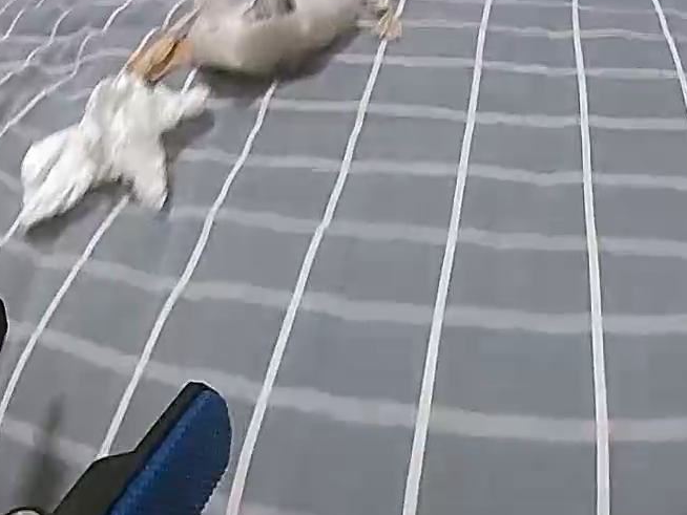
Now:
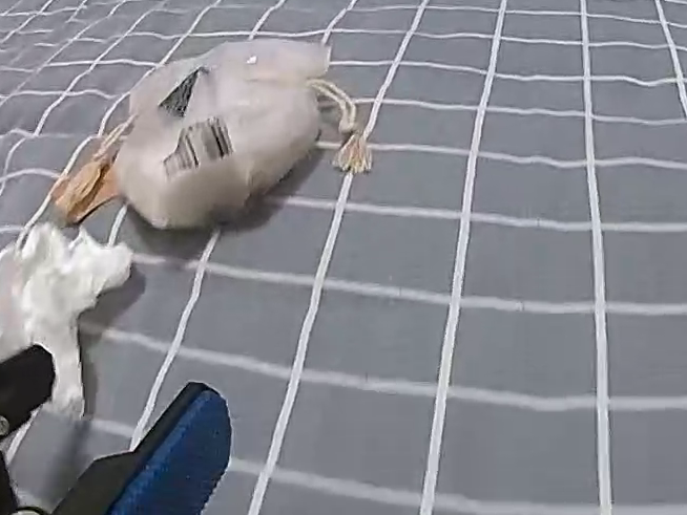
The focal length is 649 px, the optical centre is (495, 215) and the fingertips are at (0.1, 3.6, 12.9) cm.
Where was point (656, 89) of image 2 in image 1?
[640, 33]
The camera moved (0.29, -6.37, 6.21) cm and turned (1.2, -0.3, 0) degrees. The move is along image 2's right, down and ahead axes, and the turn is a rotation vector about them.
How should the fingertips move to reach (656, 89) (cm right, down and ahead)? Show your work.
Same point in image 1: (640, 33)
Lens distortion: too large to triangulate
Depth ≈ 32.1 cm
Right of the camera ≈ 8.2 cm
Down from the camera ≈ -6.5 cm
Offset = (right, down, depth) − fingertips = (8.2, -6.5, 32.1) − (0.1, 3.6, 12.9) = (8.1, -10.1, 19.2) cm
Between the fingers? no
